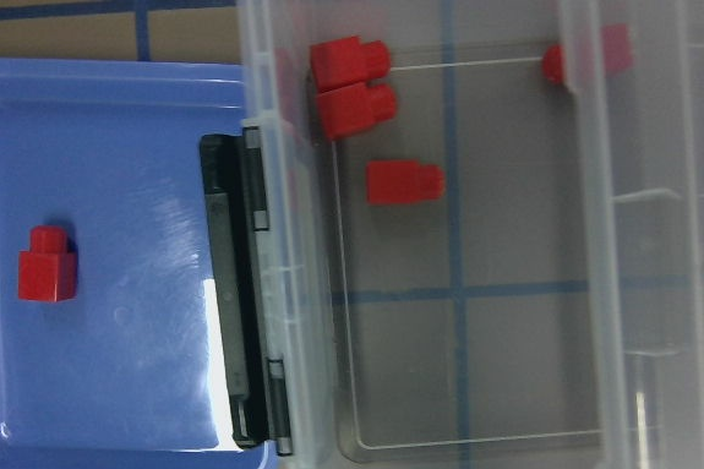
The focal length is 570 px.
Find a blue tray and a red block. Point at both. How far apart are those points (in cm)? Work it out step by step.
Blue tray: at (96, 391), depth ≈ 47.5 cm
Red block: at (47, 266), depth ≈ 43.0 cm
Gap in the image plane ≈ 10.4 cm
Depth gap = 47.5 - 43.0 = 4.5 cm
Straight-line distance = sqrt(gap in the image plane^2 + depth gap^2) = sqrt(10.4^2 + 4.5^2) = 11.3 cm
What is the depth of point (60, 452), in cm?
47.7
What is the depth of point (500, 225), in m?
0.454
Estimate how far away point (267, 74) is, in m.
0.284
